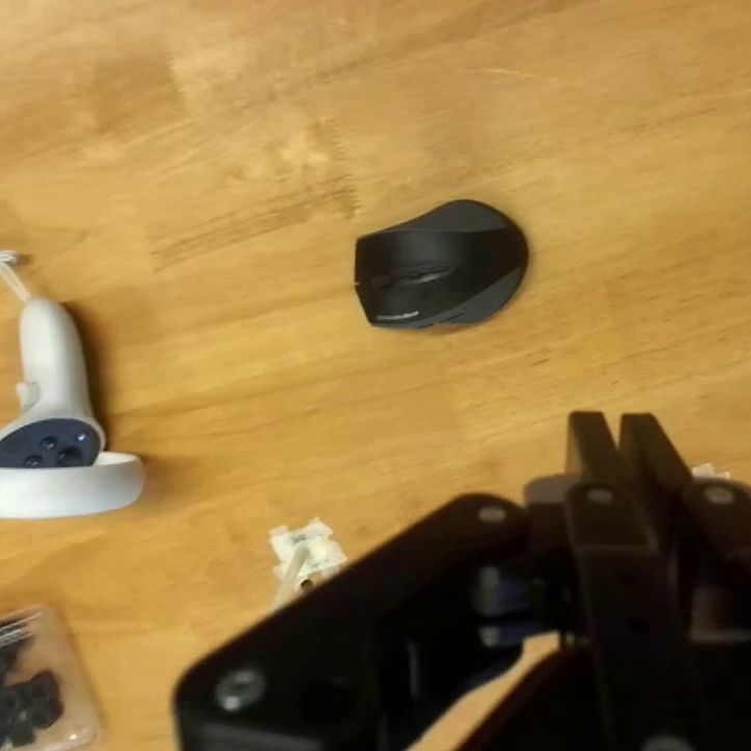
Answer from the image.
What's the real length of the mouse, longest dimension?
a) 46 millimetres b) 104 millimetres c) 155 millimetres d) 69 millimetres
b

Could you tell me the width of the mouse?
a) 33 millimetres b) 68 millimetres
b

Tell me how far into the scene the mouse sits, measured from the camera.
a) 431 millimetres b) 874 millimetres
a

